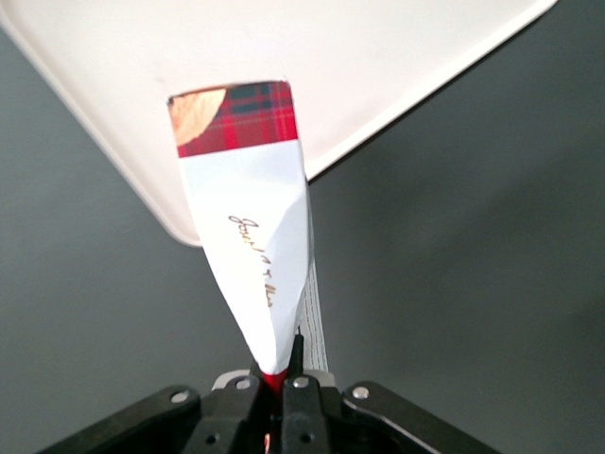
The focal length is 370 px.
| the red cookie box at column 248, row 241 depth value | 4.5 inches |
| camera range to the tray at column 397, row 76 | 11.1 inches |
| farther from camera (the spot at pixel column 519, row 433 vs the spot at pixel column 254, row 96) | The spot at pixel column 519, row 433 |
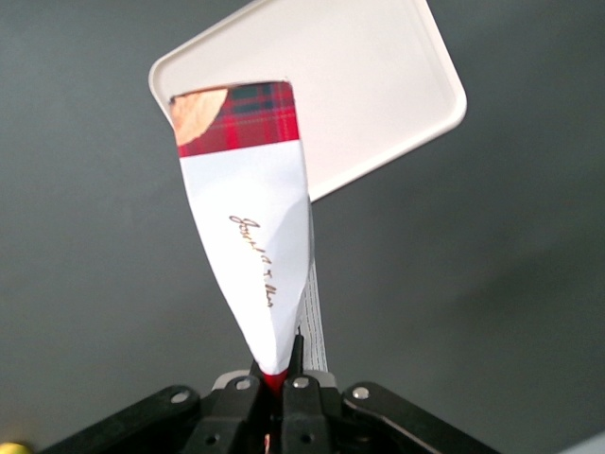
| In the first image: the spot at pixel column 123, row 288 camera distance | 12.3 inches |
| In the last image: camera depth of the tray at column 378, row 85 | 19.7 inches |
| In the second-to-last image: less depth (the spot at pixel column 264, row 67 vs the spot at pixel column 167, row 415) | The spot at pixel column 167, row 415 |
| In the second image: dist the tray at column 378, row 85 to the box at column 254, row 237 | 17.9 inches |
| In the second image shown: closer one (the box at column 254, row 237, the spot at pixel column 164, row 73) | The box at column 254, row 237 |
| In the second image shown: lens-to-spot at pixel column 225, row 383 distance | 4.8 inches |
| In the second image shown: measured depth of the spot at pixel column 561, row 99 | 20.0 inches |
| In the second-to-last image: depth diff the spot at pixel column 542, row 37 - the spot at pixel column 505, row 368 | -2.3 inches |
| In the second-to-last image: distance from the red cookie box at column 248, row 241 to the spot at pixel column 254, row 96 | 1.7 inches |
